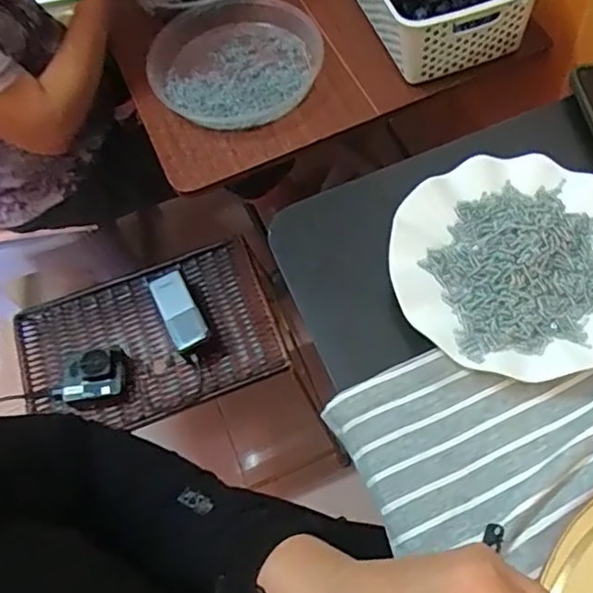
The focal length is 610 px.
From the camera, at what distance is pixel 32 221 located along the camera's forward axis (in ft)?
3.412

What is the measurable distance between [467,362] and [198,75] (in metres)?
0.662

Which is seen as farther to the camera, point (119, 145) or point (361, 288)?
point (119, 145)

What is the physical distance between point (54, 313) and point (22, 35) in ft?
1.306

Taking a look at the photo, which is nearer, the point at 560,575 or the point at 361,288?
the point at 560,575

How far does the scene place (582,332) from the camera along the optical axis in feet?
1.302

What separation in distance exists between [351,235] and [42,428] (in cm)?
26.7

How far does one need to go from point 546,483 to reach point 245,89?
684 mm

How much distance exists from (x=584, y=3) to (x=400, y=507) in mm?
704

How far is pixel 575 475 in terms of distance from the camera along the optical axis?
0.368 metres

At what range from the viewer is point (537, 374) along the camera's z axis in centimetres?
38.9

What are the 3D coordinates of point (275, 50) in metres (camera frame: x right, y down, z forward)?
(-0.026, -0.356, 0.894)

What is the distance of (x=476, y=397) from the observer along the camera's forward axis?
404 millimetres

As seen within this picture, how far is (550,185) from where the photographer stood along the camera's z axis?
0.458m

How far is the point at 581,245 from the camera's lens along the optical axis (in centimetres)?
43.2

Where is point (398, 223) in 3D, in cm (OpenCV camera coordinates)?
(7.8, -5.5, 45.4)

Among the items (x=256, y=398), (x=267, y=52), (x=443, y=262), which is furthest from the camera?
(x=256, y=398)

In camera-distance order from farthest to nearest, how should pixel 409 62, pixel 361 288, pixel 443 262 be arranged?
pixel 409 62
pixel 361 288
pixel 443 262

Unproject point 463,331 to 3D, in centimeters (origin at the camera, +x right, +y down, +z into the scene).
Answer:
(11.6, 2.4, 41.0)

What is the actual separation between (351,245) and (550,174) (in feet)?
0.565

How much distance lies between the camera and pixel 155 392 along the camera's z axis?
0.932 meters

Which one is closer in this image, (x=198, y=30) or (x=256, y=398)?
(x=198, y=30)

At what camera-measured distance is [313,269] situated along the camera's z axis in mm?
526
